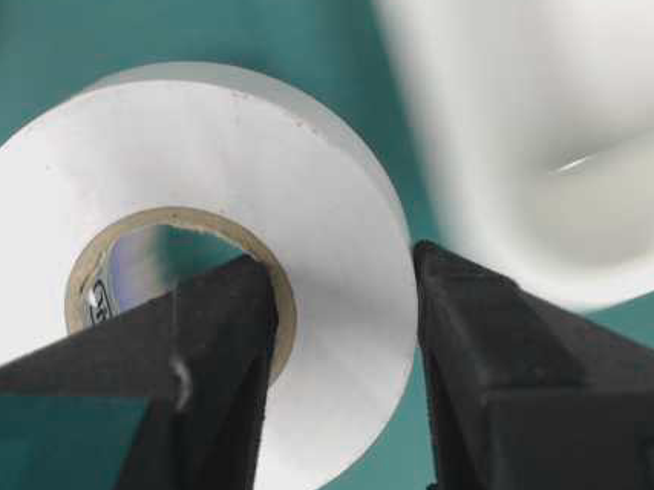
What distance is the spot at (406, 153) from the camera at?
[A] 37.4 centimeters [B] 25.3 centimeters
[B] 25.3 centimeters
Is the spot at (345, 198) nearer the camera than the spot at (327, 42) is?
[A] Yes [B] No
[A] Yes
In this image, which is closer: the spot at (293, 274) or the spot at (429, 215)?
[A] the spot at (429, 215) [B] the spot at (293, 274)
[B] the spot at (293, 274)
